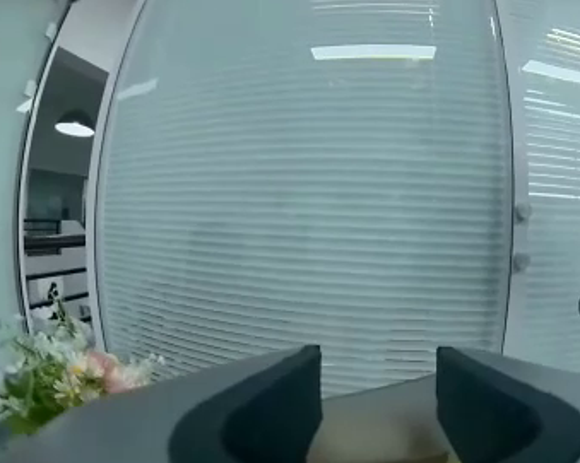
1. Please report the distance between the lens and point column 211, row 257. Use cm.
64.3
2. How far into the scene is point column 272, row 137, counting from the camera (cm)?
58.1
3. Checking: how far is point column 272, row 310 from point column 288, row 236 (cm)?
17.0
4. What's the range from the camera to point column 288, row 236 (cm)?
56.9
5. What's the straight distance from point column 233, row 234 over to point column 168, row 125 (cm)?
36.5
